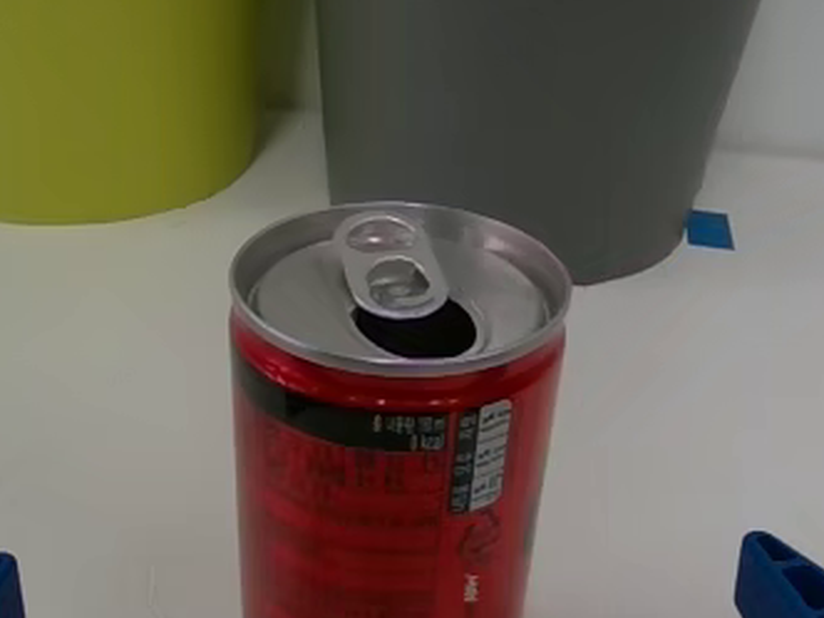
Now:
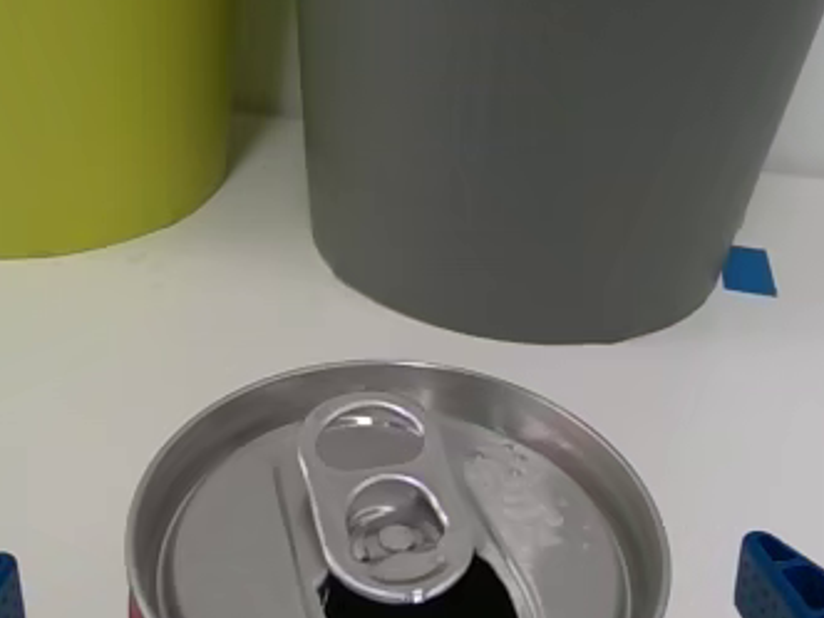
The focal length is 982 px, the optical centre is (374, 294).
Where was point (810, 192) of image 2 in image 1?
[771, 168]
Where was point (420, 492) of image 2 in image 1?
[414, 267]
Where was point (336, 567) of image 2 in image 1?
[361, 302]
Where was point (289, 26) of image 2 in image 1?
[306, 29]
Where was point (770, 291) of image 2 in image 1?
[729, 246]
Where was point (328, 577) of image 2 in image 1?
[356, 307]
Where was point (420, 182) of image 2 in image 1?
[422, 146]
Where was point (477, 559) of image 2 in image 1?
[450, 301]
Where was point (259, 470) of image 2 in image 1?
[309, 262]
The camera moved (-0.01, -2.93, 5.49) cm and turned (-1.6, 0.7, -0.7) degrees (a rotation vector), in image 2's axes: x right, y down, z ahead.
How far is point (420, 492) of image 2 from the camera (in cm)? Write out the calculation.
Match in image 1: (414, 267)
Lens distortion: small
With the camera's turn undone = (414, 267) rotated by (1.6, -0.7, 0.7) degrees = (403, 240)
Disparity in y = 240 − 492 = -252 px
Pixels from centre = 240 − 294 = -54 px
Depth = (focal length × move down − pixels from centre × move ahead) / disparity = (982 × (-2.93) − (-54) × 5.49) / (-252) = (-2877.26 − (-296.46)) / (-252) = -2580.8 / (-252) = 10.2 cm
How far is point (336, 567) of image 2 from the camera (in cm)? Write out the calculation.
Match in image 1: (361, 302)
Lens distortion: small
With the camera's turn undone = (361, 302) rotated by (1.6, -0.7, 0.7) degrees = (349, 274)
Disparity in y = 274 − 567 = -293 px
Pixels from centre = 274 − 294 = -20 px
Depth = (focal length × move down − pixels from centre × move ahead) / disparity = (982 × (-2.93) − (-20) × 5.49) / (-293) = (-2877.26 − (-109.8)) / (-293) = -2767.46 / (-293) = 9.4 cm
